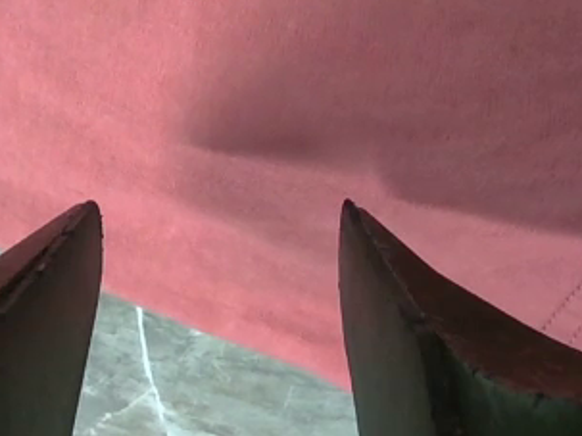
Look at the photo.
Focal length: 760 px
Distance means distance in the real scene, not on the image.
The point at x=177, y=145 and the point at x=467, y=75 are 0.067 m apart.
The camera is separated from the point at x=381, y=411 by 0.105 m.
In terms of distance to the camera, between the point at x=75, y=310 and the point at x=16, y=48 the larger belongs to the point at x=16, y=48.
The depth of the point at x=258, y=114 is 0.160 m.
